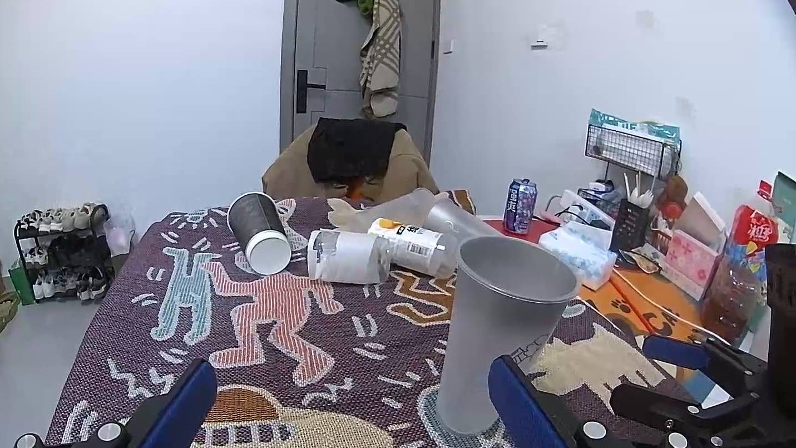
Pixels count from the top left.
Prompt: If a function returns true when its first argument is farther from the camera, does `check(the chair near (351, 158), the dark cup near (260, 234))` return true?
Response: yes

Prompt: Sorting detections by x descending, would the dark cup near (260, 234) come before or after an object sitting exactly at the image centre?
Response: after

